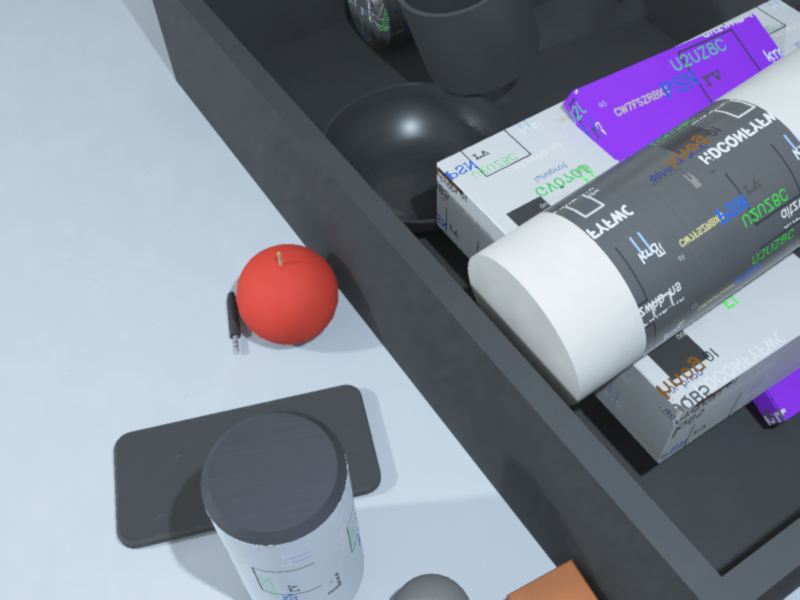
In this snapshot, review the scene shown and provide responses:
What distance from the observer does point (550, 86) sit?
0.72 metres

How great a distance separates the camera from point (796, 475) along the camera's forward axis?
499 mm

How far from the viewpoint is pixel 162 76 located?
75.1cm

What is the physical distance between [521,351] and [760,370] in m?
0.13

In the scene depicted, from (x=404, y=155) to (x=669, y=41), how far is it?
0.898ft

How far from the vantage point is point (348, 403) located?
53.2 cm

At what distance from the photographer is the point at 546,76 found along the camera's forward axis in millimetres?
729

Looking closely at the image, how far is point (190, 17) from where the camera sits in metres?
0.61

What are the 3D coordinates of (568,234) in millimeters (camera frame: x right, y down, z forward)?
(78, -30, 396)

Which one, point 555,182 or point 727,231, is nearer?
point 727,231

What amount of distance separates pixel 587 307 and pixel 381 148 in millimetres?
325

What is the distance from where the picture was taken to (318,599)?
0.43 meters

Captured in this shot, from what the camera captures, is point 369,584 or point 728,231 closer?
point 728,231

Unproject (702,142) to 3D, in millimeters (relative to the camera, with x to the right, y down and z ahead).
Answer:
(147, -76, 414)

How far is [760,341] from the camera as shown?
44.1cm

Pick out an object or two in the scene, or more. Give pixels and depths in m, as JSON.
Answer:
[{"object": "can", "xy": [285, 508], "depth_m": 0.370}]

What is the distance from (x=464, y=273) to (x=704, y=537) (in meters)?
0.23
